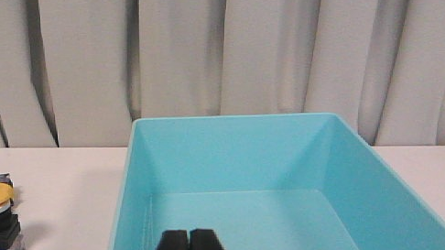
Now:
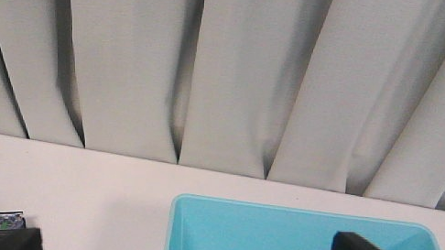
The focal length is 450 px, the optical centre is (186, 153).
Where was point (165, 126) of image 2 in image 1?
[124, 108]
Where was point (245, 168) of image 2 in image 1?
hidden
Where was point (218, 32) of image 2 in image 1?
[152, 6]
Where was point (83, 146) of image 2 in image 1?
[57, 145]
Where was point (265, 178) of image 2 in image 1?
hidden
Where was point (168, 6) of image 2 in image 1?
out of view
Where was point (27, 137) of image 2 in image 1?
[7, 146]
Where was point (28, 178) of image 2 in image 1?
[11, 167]
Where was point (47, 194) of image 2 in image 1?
[28, 175]
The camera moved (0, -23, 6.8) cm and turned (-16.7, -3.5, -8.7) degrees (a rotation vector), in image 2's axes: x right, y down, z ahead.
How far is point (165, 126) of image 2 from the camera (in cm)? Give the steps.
Match in image 1: (124, 108)
Lens distortion: small
Corrected for the turn = (124, 108) rotated by (16.7, 3.5, 8.7) degrees = (167, -39)
Parallax in y = -39 − 126 = -165 px
Pixels from centre = -39 − 153 = -192 px
Depth = (focal length × move down − pixels from centre × move ahead) ÷ parallax = (450 × (-23) − (-192) × 6.8) ÷ (-165) = (-10350 − (-1305.6)) ÷ (-165) = -9044.4 ÷ (-165) = 54.8 cm
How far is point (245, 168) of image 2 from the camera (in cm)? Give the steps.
Match in image 1: hidden, so can't triangulate
Depth by eye ≈ 58.3 cm
